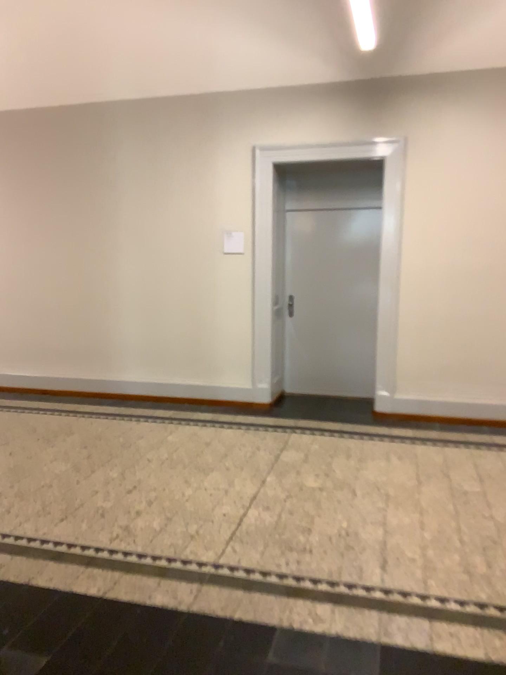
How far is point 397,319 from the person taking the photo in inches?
196

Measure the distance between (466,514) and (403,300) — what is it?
7.10 feet

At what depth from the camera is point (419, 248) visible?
4.92 metres

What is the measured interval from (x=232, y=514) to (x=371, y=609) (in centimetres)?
109

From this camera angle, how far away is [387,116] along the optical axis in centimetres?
495

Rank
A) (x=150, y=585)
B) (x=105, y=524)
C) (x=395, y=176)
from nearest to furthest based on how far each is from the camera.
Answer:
(x=150, y=585) → (x=105, y=524) → (x=395, y=176)

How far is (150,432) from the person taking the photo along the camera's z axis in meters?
4.80

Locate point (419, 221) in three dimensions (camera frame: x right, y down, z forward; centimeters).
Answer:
(147, -95, 489)

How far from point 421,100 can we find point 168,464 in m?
3.72

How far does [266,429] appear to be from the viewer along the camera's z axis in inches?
194

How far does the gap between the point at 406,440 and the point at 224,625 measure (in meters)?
2.71

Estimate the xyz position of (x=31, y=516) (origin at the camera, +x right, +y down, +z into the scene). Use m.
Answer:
(-1.29, 1.09, 3.25)

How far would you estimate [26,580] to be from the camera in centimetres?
262

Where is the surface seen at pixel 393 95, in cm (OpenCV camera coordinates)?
(126, -210, 498)

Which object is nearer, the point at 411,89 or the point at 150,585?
the point at 150,585

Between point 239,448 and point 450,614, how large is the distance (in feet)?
7.41

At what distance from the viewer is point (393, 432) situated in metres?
4.81

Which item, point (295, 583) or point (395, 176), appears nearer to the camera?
point (295, 583)

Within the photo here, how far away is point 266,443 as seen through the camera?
4.55m

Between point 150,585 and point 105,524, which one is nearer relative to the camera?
point 150,585

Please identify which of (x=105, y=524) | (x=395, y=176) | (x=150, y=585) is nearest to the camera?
(x=150, y=585)

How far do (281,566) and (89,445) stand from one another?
225cm

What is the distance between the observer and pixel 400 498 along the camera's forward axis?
3.51 m
